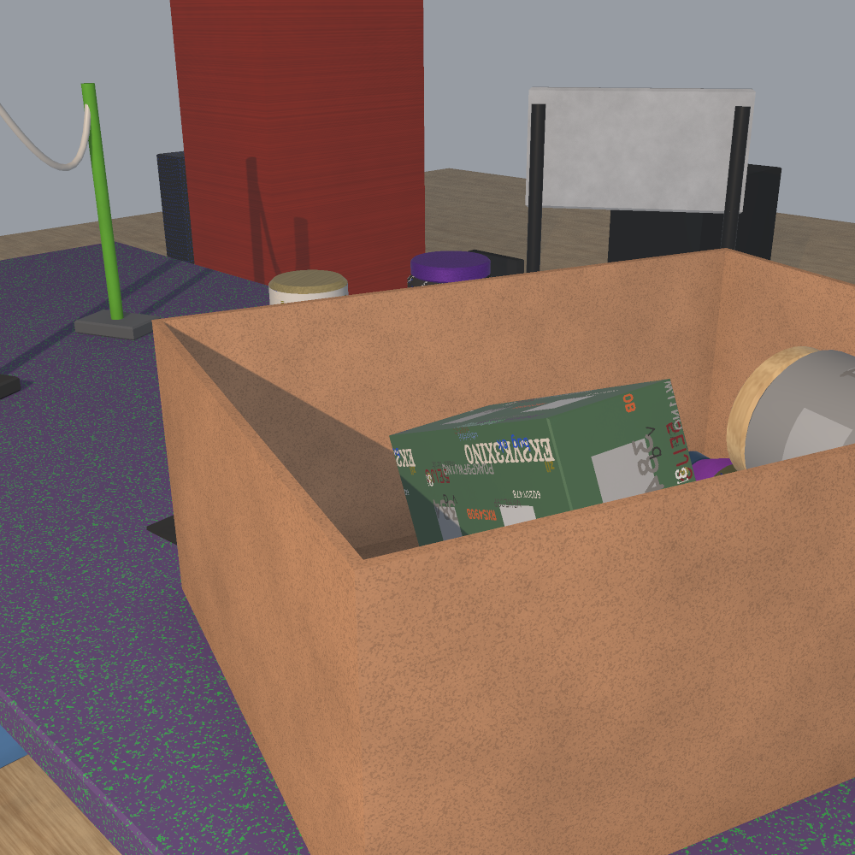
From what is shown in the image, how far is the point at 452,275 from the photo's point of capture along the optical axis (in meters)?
0.96

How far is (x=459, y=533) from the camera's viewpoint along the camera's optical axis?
0.51 metres

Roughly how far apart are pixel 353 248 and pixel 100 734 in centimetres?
152.8

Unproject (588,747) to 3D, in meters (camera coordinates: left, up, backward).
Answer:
(-0.060, -0.119, -0.379)

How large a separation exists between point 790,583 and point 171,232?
330.1cm

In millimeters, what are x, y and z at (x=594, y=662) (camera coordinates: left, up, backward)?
(-60, -84, -365)

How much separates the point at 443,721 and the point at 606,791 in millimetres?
91

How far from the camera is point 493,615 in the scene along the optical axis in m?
0.34

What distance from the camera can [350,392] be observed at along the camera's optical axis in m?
0.62

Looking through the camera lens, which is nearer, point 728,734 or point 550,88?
point 728,734

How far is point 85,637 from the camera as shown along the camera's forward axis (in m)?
0.58

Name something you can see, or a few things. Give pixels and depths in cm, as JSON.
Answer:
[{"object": "jar", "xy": [793, 407], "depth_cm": 50.1}]

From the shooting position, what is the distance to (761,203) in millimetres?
3071

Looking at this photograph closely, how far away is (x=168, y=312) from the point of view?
120.3 cm

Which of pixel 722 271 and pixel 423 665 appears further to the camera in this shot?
pixel 722 271

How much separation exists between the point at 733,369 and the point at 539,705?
42.8 cm

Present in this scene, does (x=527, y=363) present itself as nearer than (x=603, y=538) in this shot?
No

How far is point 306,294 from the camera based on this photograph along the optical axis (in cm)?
82.3
